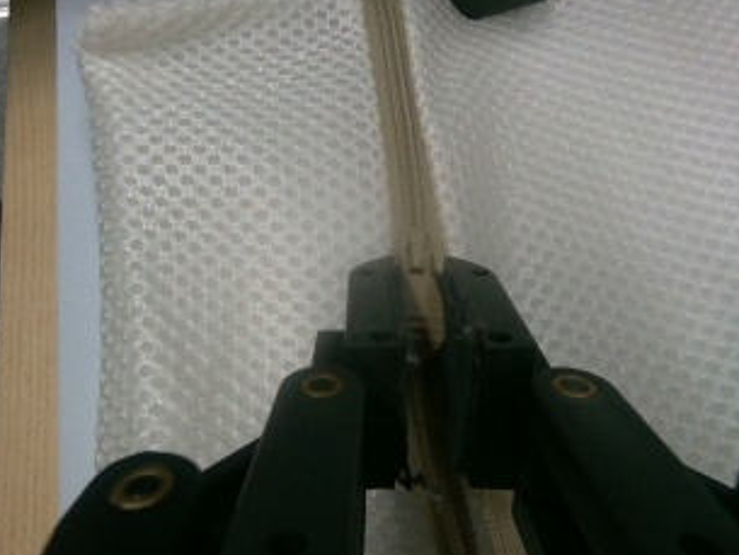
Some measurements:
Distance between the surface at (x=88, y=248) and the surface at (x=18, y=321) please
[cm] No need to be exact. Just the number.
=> 3
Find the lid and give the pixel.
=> no lid in view
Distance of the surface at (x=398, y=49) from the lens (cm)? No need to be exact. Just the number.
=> 13
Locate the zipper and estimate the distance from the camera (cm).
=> (x=398, y=136), 12 centimetres
